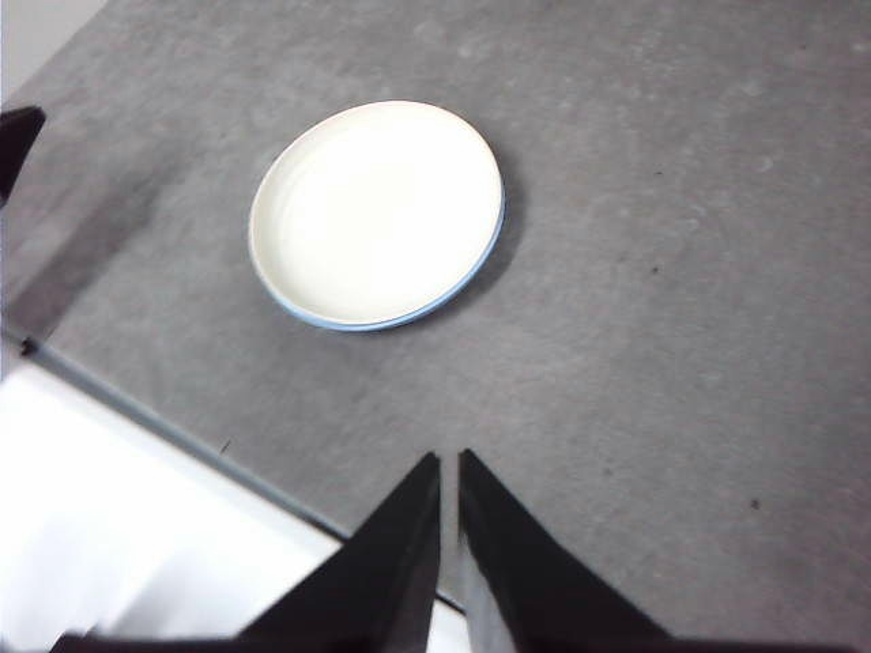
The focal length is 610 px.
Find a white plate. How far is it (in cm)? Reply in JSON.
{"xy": [376, 210], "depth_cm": 50.7}
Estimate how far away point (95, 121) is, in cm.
67.0
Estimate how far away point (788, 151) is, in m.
0.458
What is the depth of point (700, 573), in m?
0.342
